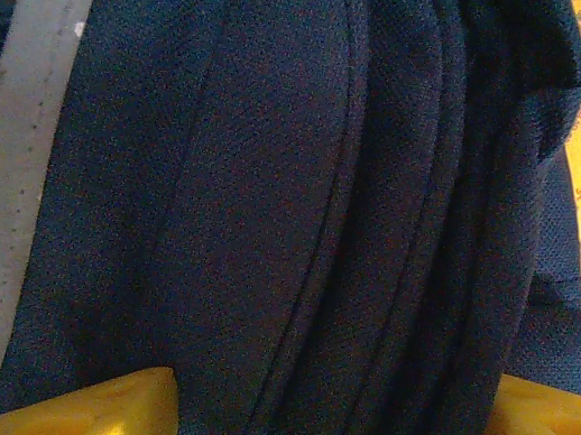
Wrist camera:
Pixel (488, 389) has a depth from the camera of 7.5 centimetres.
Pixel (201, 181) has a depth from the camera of 8.3 centimetres.
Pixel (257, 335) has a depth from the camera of 7.7 centimetres.
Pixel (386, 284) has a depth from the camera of 7.7 centimetres.
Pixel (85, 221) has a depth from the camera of 8.6 centimetres.
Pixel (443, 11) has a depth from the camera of 8.1 centimetres.
